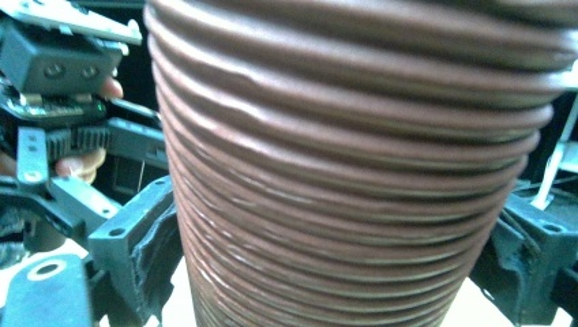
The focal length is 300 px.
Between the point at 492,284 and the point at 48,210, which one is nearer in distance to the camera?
the point at 492,284

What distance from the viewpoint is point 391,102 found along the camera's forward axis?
0.139ft

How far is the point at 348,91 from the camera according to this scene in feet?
0.138

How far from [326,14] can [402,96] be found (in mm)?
16

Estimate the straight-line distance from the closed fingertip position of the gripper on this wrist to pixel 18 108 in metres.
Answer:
0.159

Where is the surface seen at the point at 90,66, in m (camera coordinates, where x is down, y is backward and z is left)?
(-0.058, -0.176, 0.118)

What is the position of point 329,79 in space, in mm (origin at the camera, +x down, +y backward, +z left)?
(-12, -42, -6)

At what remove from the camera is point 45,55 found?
153mm

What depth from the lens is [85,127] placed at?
0.580 ft

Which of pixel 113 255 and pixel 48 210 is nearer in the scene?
pixel 113 255

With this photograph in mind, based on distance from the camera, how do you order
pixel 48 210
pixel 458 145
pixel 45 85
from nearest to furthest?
pixel 458 145
pixel 48 210
pixel 45 85

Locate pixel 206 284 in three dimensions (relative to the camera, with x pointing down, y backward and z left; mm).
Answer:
(28, -68, 19)

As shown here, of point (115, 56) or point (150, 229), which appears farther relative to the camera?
point (115, 56)

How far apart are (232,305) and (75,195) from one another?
75mm

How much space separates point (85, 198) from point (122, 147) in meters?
0.096

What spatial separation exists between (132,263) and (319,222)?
0.135 ft

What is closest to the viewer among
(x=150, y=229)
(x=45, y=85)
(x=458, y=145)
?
(x=458, y=145)

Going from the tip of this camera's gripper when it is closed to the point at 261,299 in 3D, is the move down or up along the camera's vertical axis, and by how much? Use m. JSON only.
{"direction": "down", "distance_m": 0.022}

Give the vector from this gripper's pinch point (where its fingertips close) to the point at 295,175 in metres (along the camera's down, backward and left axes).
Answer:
(-0.005, 0.065, 0.008)

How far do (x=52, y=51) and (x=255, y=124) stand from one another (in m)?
0.171

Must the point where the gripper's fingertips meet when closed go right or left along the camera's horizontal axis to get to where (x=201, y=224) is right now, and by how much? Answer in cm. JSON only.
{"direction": "left", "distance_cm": 2.6}

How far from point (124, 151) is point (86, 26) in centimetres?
7.5

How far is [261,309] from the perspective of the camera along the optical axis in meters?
0.064

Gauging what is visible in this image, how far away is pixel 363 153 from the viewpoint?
0.147 ft

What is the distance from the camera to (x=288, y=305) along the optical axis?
0.062m

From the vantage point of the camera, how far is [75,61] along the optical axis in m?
0.168

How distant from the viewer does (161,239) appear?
0.231 ft
